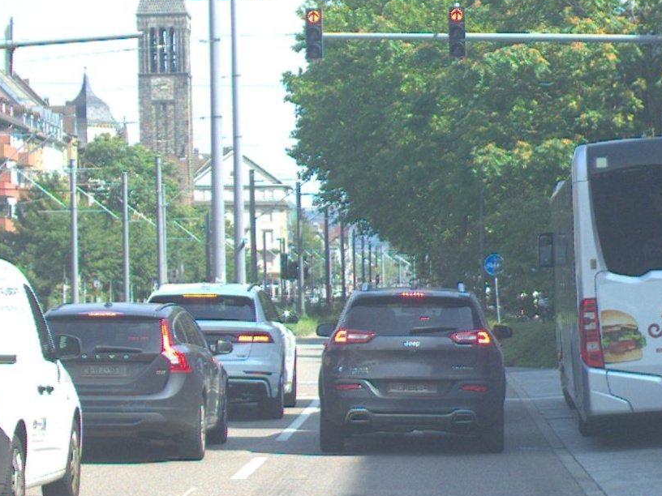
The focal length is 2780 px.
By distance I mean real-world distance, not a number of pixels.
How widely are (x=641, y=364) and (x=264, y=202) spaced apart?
4918 centimetres

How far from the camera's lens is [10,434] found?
1710 cm

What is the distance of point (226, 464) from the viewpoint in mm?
25275

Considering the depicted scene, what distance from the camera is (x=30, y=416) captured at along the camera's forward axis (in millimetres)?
17405

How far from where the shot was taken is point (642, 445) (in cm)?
2725

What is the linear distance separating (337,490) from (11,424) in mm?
5508

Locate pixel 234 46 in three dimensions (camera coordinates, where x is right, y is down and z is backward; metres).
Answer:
(-2.26, -4.71, -65.73)

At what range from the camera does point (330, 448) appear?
28.0 m

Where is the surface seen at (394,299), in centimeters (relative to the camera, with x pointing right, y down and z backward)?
(62, 50, -2715)

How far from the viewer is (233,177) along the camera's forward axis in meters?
65.8

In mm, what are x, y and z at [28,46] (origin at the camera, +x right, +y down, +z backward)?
(-4787, -3173, -44391)

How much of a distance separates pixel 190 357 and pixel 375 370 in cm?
217

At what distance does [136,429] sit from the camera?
2551cm

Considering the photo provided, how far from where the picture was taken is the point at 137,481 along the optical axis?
898 inches

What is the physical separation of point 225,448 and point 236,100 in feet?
131

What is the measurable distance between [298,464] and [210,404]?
0.98m

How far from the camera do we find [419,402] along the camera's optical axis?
26.7 m
